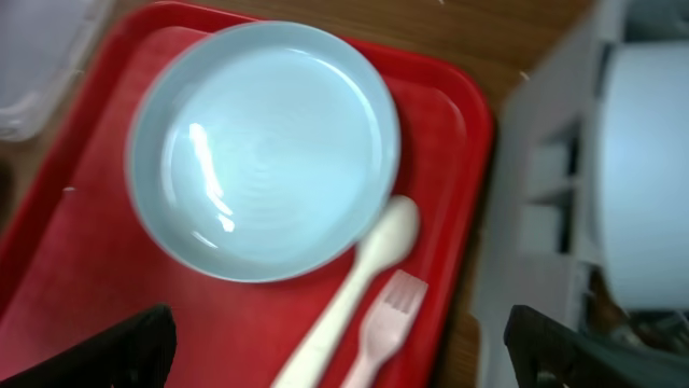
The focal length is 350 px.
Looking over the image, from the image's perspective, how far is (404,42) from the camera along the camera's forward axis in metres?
0.26

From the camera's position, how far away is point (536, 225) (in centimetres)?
17.8

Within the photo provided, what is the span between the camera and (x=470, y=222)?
0.22 meters

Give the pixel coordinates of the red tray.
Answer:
[107,323]

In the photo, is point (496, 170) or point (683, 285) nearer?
point (683, 285)

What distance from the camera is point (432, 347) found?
0.20 meters

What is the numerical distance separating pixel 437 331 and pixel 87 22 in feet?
1.19

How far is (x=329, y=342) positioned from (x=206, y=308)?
0.282 feet

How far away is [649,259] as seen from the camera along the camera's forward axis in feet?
0.40

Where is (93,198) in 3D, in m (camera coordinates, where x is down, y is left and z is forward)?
(0.005, 0.185, 0.258)

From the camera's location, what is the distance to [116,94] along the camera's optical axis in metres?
0.28

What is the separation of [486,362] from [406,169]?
0.12 metres

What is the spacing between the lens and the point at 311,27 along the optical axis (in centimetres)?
25.0

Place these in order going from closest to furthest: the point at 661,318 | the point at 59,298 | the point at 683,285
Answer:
the point at 683,285 → the point at 661,318 → the point at 59,298

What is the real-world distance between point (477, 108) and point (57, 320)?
320mm

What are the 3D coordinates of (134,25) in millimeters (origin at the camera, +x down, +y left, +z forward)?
(-134, 166, 277)

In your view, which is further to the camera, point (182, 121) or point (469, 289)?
point (182, 121)

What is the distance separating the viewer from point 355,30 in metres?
0.27
